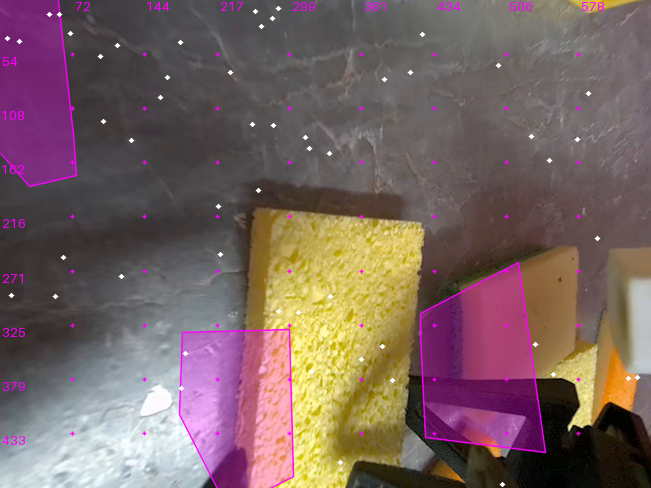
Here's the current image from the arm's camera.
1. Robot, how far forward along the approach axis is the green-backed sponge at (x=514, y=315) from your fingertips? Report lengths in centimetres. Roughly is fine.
13
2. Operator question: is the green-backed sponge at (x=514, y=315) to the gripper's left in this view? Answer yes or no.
no
